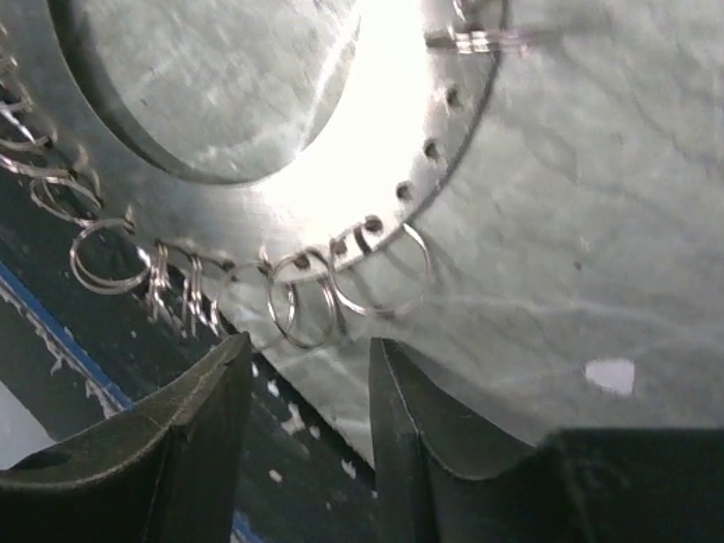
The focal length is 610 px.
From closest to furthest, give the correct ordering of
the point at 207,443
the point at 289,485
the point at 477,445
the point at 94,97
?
the point at 477,445 → the point at 207,443 → the point at 94,97 → the point at 289,485

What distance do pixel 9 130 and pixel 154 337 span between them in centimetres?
8.0

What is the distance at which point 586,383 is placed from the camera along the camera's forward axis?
0.13m

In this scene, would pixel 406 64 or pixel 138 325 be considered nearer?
pixel 406 64

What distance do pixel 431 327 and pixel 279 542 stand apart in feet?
0.35

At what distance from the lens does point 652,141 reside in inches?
4.29

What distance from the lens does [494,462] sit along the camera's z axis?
0.07 m

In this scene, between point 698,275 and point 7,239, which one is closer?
point 698,275

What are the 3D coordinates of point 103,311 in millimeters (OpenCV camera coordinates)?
(-87, 14, 199)

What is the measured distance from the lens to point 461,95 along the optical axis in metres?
0.12

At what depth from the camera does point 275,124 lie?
0.14m

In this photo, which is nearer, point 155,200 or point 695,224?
point 695,224

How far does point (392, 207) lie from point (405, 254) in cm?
1.2

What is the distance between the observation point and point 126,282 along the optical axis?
0.19 meters

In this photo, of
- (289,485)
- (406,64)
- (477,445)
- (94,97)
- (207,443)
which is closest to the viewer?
(477,445)

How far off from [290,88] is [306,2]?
1.9cm

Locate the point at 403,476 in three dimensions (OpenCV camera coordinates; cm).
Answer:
(0.6, 3.0, 8.9)

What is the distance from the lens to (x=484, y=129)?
0.12 metres

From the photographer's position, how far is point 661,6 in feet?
0.33

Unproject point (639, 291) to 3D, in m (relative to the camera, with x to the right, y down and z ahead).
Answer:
(0.054, 0.004, 0.120)

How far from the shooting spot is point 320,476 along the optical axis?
0.18 m

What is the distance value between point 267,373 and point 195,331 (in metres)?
0.03

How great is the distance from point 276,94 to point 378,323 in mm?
60
